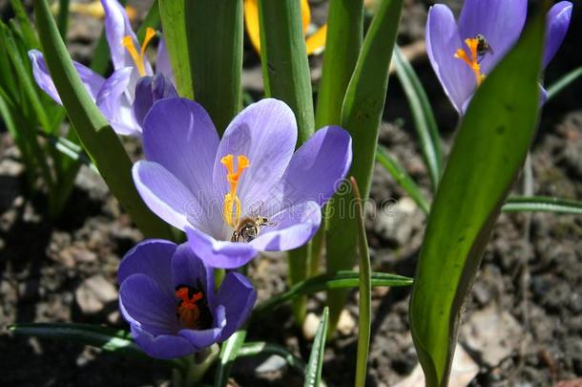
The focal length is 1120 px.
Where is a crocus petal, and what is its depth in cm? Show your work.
Location: (259, 149)
Edge pixels: (242, 212), (277, 99)
Size in pixels = √((277 - 242)² + (212 - 99)²) = 118 px
Actual size ≈ 3.4 cm
Distance = focal length · actual size / size in pixels = 1120 · 3.4 / 118 = 32.3 cm
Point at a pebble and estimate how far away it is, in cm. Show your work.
Location: (94, 294)
Edge pixels: (77, 304), (112, 285)
Size in pixels = √((112 - 77)² + (304 - 285)²) = 40 px
Actual size ≈ 1.5 cm
Distance = focal length · actual size / size in pixels = 1120 · 1.5 / 40 = 42.0 cm
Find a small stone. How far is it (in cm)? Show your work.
Location: (492, 334)
Edge pixels: (467, 321), (518, 348)
Size in pixels = √((518 - 467)² + (348 - 321)²) = 58 px
Actual size ≈ 2.2 cm
Distance = focal length · actual size / size in pixels = 1120 · 2.2 / 58 = 42.5 cm
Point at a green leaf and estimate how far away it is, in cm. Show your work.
Location: (88, 338)
Edge pixels: (11, 325), (177, 361)
Size in pixels = √((177 - 11)² + (361 - 325)²) = 170 px
Actual size ≈ 5.3 cm
Distance = focal length · actual size / size in pixels = 1120 · 5.3 / 170 = 34.9 cm
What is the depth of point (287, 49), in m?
0.33
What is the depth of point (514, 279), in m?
0.45
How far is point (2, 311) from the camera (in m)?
0.41
